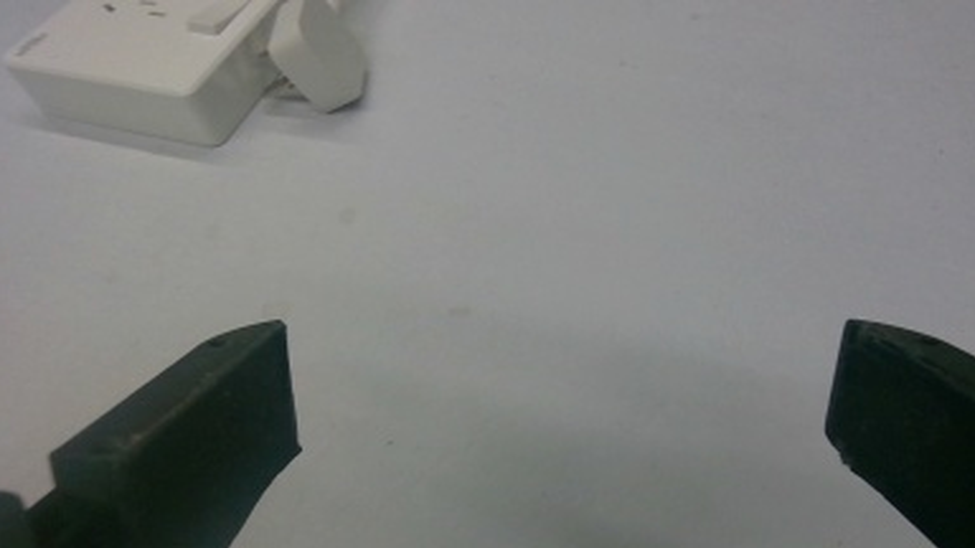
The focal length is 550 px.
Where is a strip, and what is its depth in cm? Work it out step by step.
Position in the image: (148, 64)
Endpoints: (11, 73), (366, 73)
Apparent span = 366 - 11 = 355 px
Physical span ≈ 13.6 cm
Distance from the camera = focal length · physical span / apparent span = 550 · 13.6 / 355 = 21.1 cm
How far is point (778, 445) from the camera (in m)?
0.15
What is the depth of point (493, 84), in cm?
23.3
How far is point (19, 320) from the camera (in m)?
0.18
